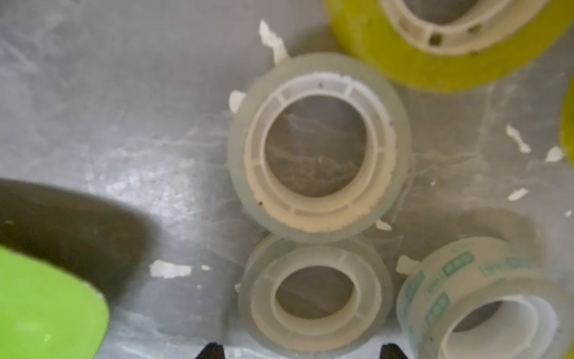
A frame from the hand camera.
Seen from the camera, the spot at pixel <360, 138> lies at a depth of 0.076 m.
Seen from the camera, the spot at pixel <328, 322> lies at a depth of 0.096 m.
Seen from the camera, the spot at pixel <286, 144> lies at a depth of 0.076 m.
